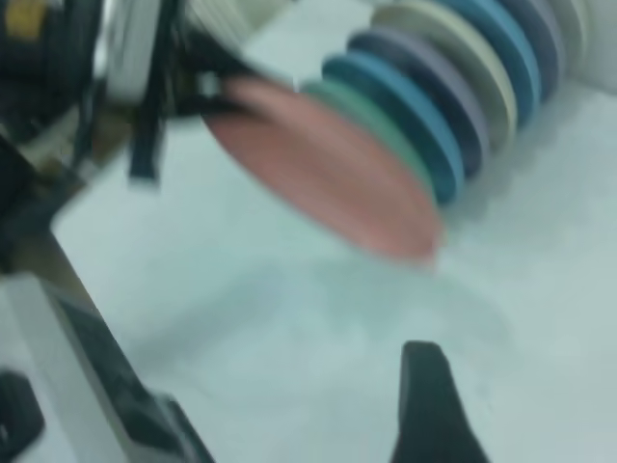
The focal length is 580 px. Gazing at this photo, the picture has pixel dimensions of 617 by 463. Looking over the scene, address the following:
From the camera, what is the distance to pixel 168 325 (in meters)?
0.742

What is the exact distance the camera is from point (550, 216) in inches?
23.11

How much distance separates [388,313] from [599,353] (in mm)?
197

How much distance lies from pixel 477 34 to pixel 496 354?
287 millimetres

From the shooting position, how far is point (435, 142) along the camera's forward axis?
49.7 cm

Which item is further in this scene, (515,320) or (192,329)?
(192,329)

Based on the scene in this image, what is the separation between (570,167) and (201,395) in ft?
1.531

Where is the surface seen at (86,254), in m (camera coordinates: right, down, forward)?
(-0.326, 0.027, 0.888)

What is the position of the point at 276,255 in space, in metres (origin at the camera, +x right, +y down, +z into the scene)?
(-0.033, 0.023, 0.721)

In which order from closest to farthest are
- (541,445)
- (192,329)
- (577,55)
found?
(541,445)
(577,55)
(192,329)

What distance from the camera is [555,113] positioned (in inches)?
25.37

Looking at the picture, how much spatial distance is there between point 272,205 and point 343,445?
12.69 inches

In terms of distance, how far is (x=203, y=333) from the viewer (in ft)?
2.330

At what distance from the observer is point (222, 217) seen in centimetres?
79.7

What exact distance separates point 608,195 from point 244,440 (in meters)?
0.438

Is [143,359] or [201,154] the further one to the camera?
[201,154]

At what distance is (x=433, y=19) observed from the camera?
0.513 meters

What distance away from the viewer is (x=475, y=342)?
558mm

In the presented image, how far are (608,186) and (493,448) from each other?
0.275 metres

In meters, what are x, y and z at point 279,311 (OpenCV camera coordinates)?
(-0.028, 0.086, 0.677)

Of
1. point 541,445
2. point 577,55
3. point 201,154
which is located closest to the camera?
point 541,445

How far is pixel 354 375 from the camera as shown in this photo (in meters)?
0.597

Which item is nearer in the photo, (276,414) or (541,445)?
(541,445)
